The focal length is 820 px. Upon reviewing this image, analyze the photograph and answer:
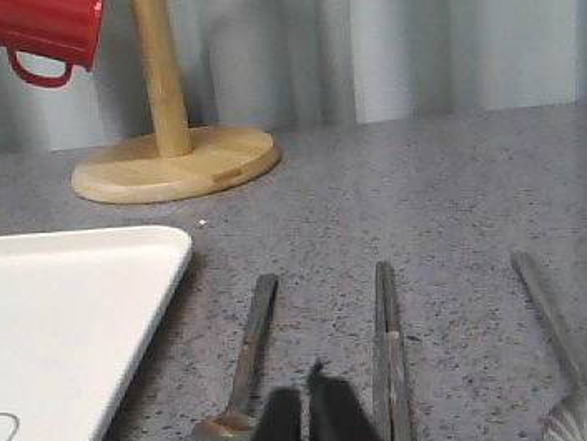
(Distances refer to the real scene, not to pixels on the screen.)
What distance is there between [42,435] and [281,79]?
0.42m

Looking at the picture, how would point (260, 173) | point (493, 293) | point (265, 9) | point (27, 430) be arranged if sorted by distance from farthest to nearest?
point (265, 9)
point (260, 173)
point (493, 293)
point (27, 430)

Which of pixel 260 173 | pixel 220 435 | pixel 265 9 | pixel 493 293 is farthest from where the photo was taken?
pixel 265 9

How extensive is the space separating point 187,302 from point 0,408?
0.10m

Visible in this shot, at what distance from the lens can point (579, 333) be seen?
32.7cm

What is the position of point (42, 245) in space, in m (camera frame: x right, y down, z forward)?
(-0.140, 0.014, 0.459)

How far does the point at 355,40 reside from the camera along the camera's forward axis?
63.7 cm

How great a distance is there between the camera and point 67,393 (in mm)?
325

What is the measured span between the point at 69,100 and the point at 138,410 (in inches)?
16.94

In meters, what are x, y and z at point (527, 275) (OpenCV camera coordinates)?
(0.107, 0.025, 0.375)

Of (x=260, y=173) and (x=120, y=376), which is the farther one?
(x=260, y=173)

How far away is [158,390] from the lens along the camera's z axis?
12.66 inches

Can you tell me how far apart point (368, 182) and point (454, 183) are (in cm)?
5.5

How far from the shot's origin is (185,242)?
16.98 inches

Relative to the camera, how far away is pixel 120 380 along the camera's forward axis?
0.30 meters

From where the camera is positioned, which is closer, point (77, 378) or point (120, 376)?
point (120, 376)

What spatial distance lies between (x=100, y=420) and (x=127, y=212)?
255 millimetres

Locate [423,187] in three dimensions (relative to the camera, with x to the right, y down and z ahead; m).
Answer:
(0.080, -0.021, 0.504)

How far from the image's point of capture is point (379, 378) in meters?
0.31

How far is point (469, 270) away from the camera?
389 mm

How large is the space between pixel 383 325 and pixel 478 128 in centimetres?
30.4

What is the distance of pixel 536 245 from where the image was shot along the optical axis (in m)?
0.41
